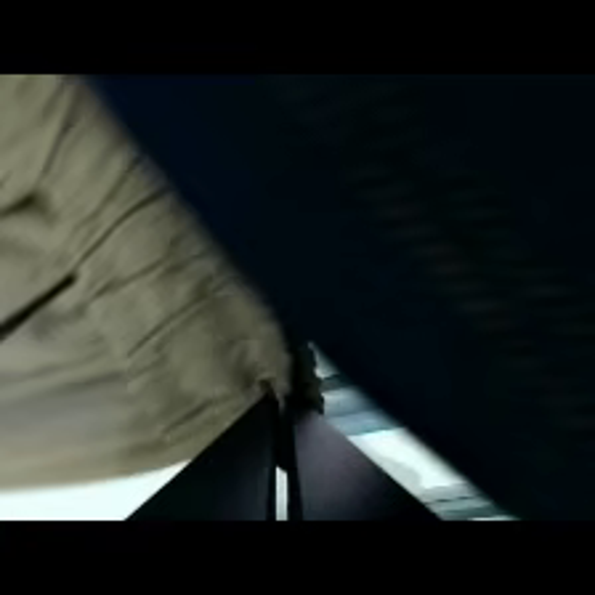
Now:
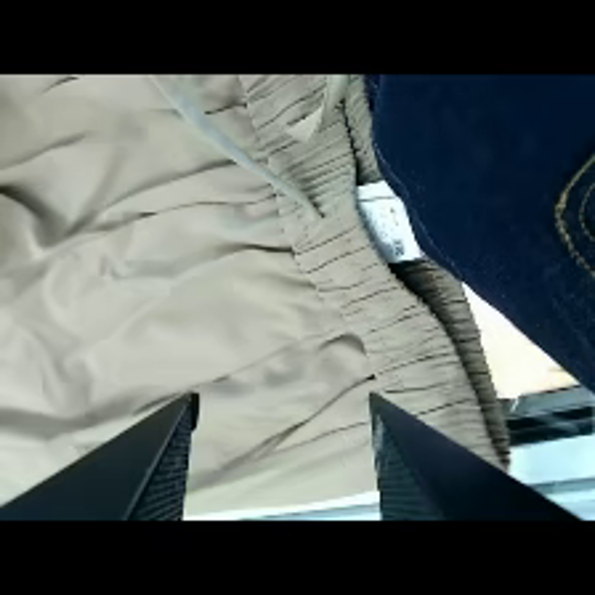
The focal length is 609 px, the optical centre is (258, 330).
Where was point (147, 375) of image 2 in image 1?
out of view
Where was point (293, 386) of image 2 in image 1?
out of view
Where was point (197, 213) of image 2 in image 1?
out of view
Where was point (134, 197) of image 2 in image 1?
out of view
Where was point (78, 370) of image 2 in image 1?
out of view
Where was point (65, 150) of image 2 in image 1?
out of view
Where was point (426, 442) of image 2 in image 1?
on the gripper
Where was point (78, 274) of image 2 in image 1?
out of view
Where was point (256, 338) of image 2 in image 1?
out of view
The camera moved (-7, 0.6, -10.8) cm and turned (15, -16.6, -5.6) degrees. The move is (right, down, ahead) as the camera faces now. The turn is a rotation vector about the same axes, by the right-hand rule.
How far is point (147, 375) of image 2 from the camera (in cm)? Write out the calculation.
Match in image 1: out of view, so can't triangulate
Depth by eye ≈ 44.6 cm
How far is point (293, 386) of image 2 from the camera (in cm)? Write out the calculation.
Match in image 1: out of view, so can't triangulate
Depth by eye ≈ 39.7 cm
